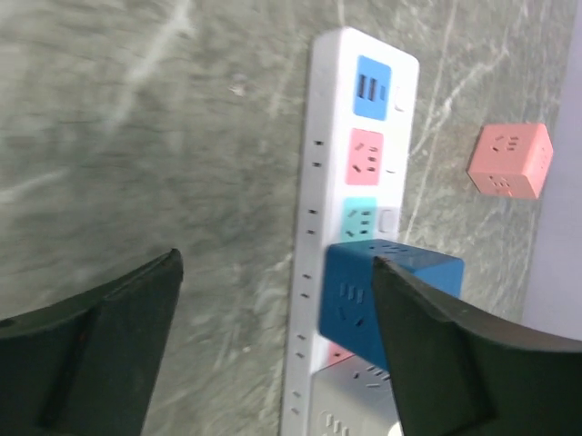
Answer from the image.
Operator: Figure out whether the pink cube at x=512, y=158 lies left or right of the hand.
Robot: right
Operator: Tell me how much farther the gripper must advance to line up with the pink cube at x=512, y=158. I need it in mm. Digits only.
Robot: 196
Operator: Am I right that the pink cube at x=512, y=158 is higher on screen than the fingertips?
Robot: yes
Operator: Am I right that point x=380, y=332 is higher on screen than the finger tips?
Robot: no
